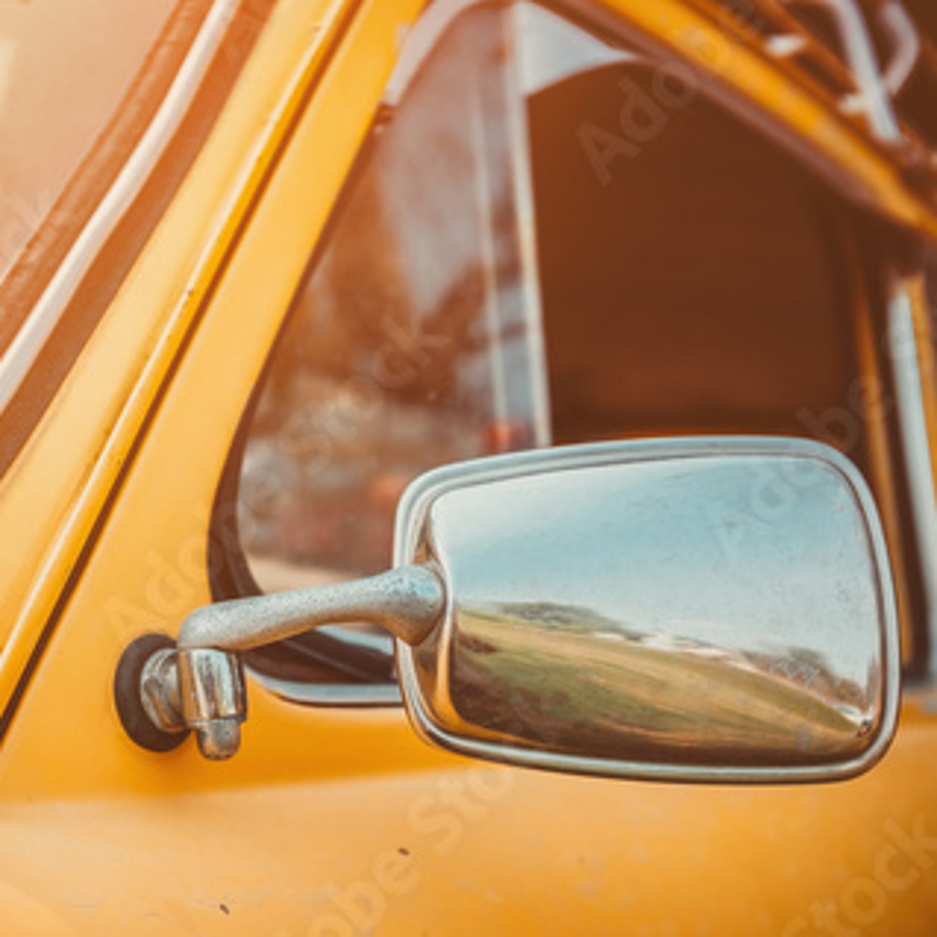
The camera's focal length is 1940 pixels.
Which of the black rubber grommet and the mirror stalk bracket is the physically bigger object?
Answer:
The mirror stalk bracket.
